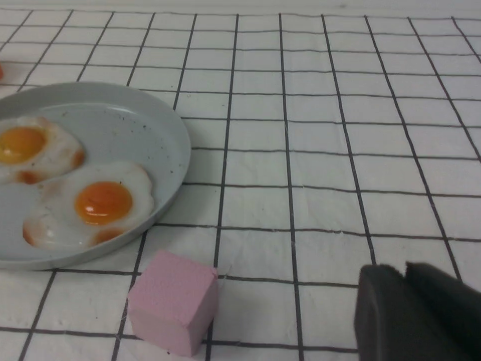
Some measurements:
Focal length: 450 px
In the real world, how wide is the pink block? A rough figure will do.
Around 44 mm
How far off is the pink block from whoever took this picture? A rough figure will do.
Around 221 mm
